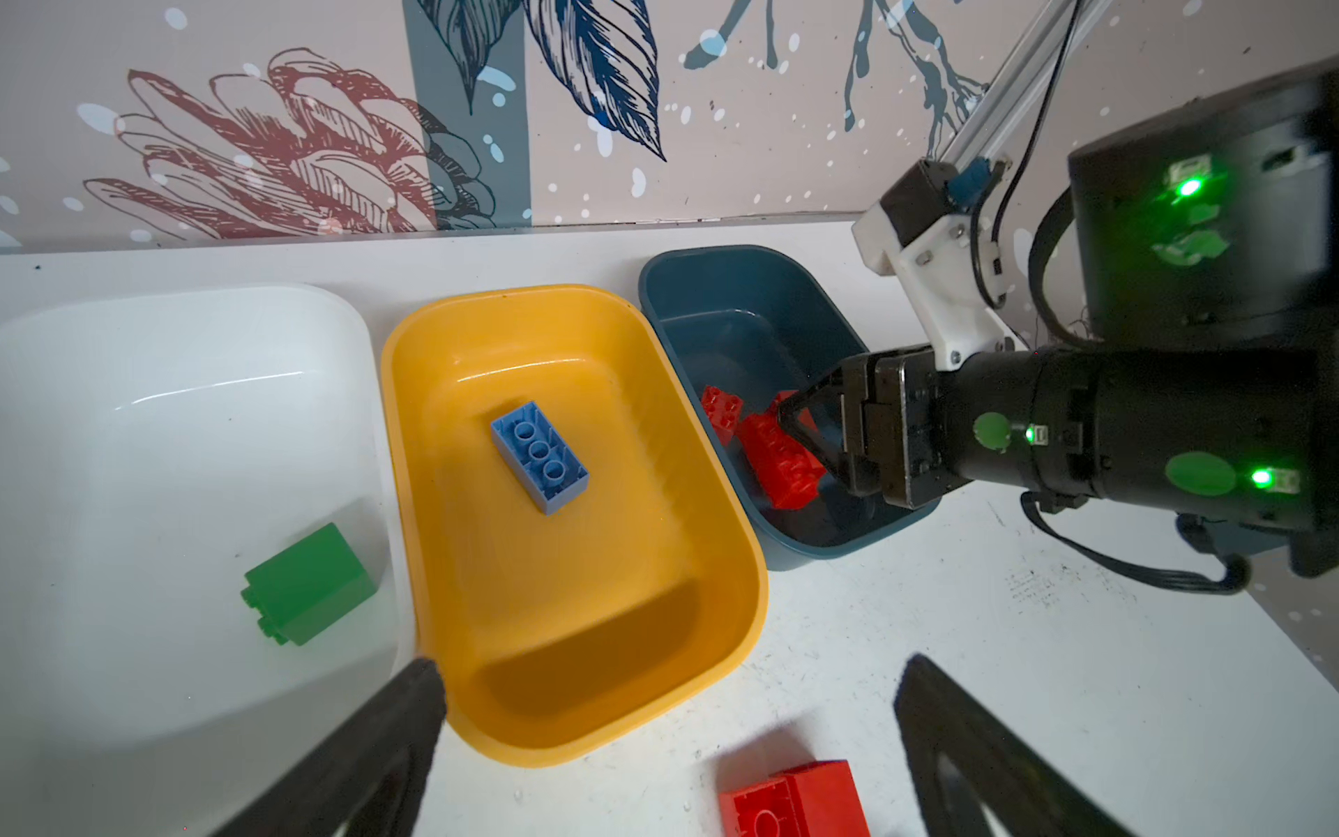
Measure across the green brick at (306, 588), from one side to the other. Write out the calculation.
Real span ≈ 4.0 cm
Edge pixels: (282, 551), (329, 624)
Span in the image = √((329 - 282)² + (624 - 551)²) = 87 px
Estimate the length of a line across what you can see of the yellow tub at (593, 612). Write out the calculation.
Real span ≈ 16.3 cm
Edge pixels: (410, 568), (710, 448)
Span in the image = √((710 - 410)² + (568 - 448)²) = 323 px
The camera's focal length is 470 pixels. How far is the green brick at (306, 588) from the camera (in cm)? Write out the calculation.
Depth = focal length × real span / span in the image = 470 × 4.0 / 87 = 21.6 cm
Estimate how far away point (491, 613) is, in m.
0.260
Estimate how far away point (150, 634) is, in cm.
22.0
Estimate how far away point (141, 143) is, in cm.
32.1
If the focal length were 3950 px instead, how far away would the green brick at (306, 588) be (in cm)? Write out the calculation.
Depth = focal length × real span / span in the image = 3950 × 4.0 / 87 = 181.6 cm
